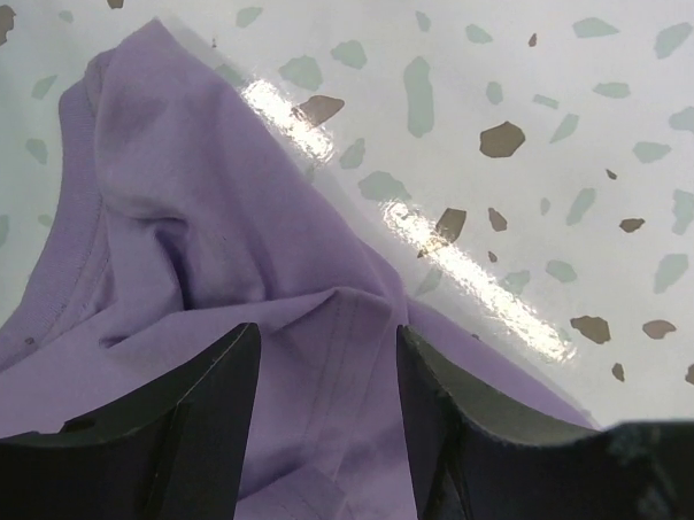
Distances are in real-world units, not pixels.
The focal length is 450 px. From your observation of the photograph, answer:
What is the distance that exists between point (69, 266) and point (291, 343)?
0.335 ft

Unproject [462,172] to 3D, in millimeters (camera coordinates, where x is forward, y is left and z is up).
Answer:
(188, -48, 37)

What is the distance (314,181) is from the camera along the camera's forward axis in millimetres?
189

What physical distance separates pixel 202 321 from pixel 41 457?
0.125m

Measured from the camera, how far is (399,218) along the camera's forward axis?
19.0 centimetres

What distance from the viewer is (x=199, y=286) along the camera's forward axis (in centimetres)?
17.2

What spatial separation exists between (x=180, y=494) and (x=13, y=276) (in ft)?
0.549

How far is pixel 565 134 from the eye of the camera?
0.186m

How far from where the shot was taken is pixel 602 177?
187mm

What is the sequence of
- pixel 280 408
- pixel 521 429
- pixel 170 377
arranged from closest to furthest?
pixel 521 429 → pixel 170 377 → pixel 280 408

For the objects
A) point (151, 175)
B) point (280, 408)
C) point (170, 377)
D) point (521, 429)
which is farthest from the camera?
point (280, 408)

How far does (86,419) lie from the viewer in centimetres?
7.7

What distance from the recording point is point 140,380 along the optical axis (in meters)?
0.188

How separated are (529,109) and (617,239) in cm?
6.7

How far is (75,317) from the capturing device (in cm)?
19.0

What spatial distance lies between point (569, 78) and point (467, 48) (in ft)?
0.145

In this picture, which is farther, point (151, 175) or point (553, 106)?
point (553, 106)

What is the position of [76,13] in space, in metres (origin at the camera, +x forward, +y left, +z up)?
(0.183, 0.111, 0.101)

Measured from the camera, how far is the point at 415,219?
0.190 meters

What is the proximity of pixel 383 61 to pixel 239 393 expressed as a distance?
0.461 feet

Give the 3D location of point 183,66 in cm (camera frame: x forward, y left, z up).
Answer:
(15.5, 5.7, 6.7)

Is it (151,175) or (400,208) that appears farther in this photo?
(400,208)
